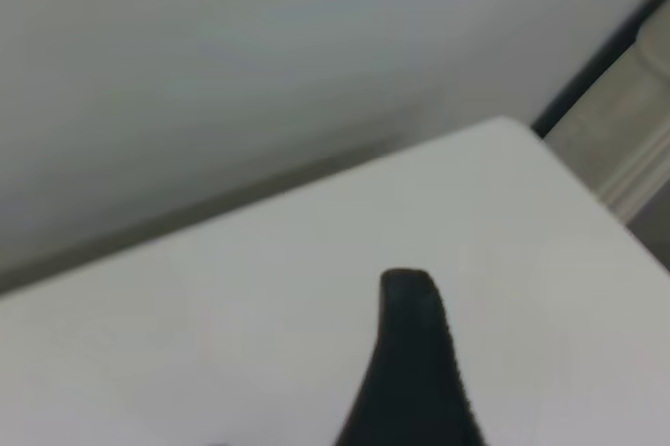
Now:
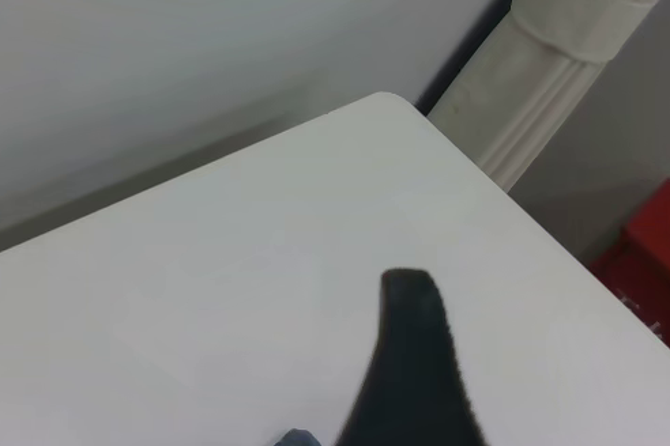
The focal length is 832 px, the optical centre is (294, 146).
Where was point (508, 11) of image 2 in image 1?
[634, 42]
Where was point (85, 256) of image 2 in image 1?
[205, 262]
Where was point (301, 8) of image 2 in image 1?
[427, 28]
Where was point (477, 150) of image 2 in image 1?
[589, 185]
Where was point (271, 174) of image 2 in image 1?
[389, 194]
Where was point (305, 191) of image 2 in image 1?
[423, 214]
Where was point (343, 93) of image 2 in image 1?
[457, 117]
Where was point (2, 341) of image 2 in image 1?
[124, 341]
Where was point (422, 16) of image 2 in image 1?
[545, 43]
